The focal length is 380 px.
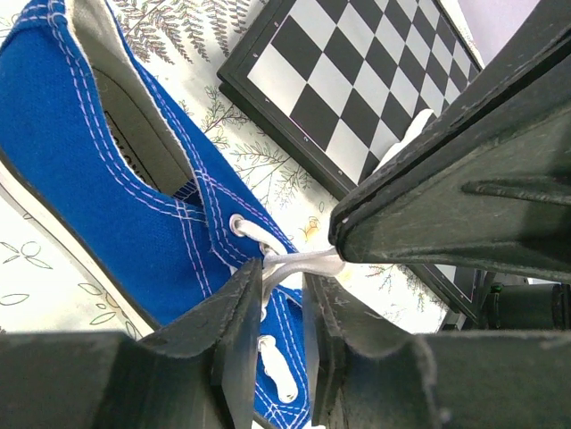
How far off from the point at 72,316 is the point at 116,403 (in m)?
0.157

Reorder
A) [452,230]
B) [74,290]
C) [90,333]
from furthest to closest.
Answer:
[74,290], [452,230], [90,333]

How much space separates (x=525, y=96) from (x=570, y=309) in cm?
33.8

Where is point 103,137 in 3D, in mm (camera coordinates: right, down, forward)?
(-62, -26, 131)

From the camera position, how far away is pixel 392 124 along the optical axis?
0.321 metres

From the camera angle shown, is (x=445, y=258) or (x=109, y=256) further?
(x=109, y=256)

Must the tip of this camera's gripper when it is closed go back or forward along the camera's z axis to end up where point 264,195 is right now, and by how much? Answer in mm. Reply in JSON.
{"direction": "forward", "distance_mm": 99}

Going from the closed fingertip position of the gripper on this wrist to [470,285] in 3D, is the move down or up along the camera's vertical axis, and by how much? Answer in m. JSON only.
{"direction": "down", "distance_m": 0.047}

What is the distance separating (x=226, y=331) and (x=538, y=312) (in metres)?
0.380

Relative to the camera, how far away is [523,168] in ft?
0.304

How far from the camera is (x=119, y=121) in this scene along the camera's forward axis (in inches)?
6.68

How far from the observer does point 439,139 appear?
0.316 feet

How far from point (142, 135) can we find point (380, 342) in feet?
0.448

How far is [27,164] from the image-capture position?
0.137 m

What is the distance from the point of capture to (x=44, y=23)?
0.377 feet

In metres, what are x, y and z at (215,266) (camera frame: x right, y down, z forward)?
(-0.028, 0.021, 0.152)

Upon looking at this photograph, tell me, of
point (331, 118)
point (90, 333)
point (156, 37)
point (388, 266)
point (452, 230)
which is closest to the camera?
point (90, 333)

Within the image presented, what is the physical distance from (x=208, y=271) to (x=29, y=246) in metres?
0.079

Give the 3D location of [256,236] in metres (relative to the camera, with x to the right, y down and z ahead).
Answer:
(-0.012, 0.009, 0.157)

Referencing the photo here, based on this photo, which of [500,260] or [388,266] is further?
[388,266]

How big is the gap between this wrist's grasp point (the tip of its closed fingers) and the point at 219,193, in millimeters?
38

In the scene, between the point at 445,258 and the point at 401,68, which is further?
the point at 401,68

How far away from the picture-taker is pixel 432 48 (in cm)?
40.0

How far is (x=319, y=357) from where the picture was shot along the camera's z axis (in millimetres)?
81

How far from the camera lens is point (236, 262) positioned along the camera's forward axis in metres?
0.150

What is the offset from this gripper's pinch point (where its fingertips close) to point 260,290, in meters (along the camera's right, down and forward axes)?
(-0.008, 0.006, -0.018)

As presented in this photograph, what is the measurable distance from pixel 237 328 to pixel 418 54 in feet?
1.234
